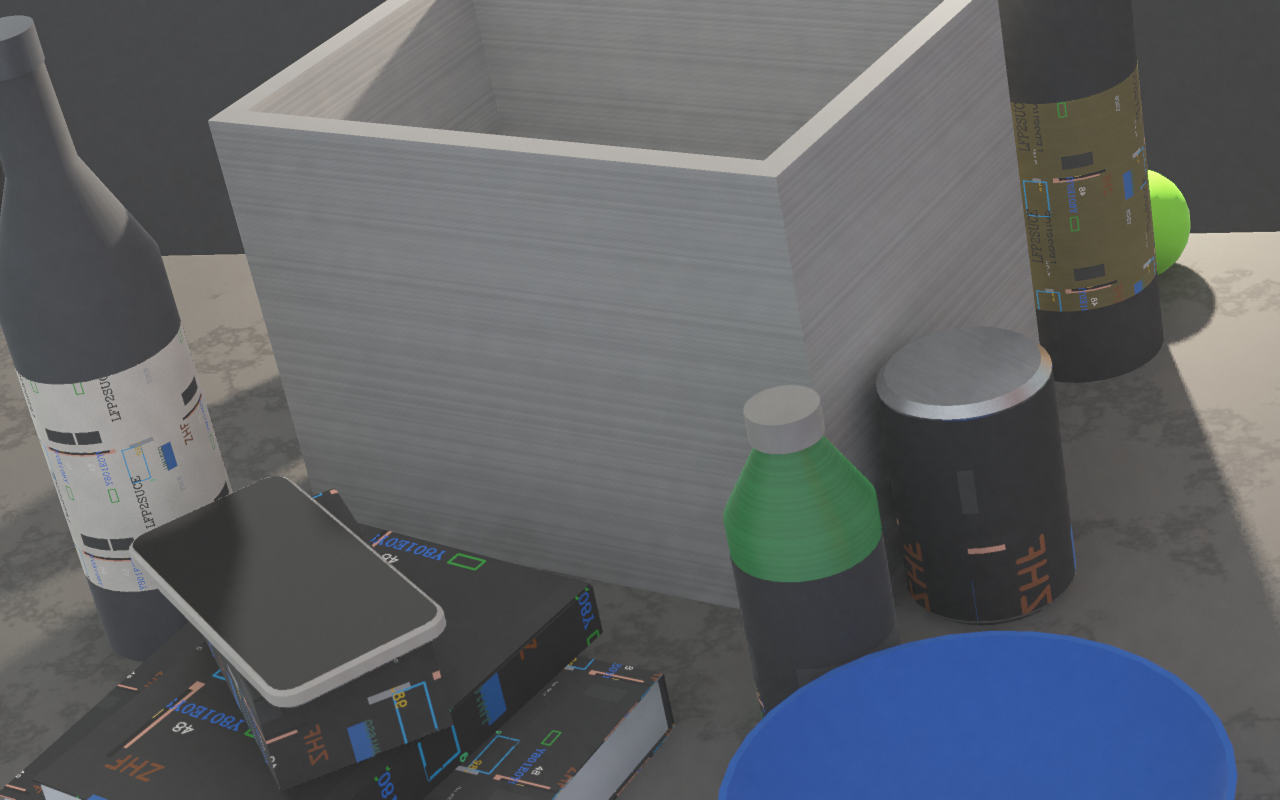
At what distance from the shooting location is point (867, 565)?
1.038m

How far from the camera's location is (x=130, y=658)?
1238 mm

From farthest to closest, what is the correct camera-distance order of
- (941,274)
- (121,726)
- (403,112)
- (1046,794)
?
(403,112), (941,274), (121,726), (1046,794)

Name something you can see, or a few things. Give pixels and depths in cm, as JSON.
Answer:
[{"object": "bottle", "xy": [804, 549], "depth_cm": 102.2}]

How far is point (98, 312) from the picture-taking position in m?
1.145

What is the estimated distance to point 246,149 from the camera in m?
1.204

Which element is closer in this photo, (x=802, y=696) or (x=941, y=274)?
(x=802, y=696)

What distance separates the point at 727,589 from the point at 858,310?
0.147 metres

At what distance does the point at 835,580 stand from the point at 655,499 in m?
0.164

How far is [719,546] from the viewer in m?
1.171

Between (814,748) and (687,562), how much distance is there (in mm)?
172

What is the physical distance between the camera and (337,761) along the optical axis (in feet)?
3.404

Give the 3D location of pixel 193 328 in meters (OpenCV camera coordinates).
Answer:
(-0.257, -0.041, 1.533)

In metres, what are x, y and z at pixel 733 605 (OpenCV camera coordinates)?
(0.042, 0.092, 1.185)

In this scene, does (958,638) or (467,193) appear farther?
(467,193)

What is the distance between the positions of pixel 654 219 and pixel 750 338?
6.3cm

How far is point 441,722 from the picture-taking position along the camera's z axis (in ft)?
3.440

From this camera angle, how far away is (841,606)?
103.7 centimetres
